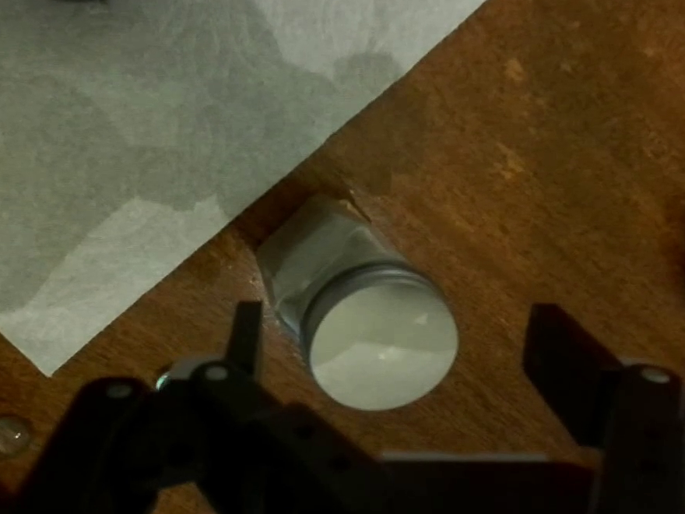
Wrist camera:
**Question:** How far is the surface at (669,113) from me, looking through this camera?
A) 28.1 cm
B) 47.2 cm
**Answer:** A)

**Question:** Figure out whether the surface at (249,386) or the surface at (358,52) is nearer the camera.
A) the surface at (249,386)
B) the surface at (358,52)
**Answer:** A)

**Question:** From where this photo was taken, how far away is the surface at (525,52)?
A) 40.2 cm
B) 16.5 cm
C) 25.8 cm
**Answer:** C)

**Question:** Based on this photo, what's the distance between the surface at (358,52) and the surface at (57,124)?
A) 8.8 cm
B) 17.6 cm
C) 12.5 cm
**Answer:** C)

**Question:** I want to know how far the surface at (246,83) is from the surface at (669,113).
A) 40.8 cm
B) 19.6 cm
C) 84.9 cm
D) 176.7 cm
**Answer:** B)

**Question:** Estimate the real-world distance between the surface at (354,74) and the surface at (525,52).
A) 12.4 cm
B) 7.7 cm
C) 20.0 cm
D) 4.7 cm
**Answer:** B)

